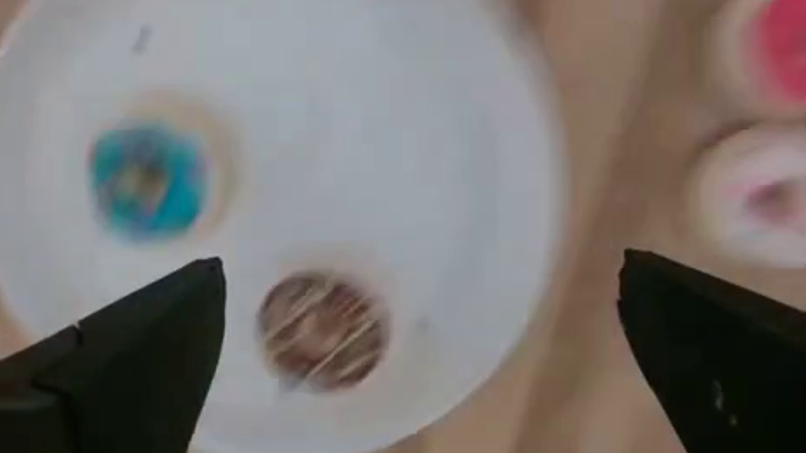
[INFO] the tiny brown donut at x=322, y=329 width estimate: 4.9 centimetres
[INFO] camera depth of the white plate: 19.1 centimetres
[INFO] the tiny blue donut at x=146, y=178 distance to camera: 20.1 centimetres
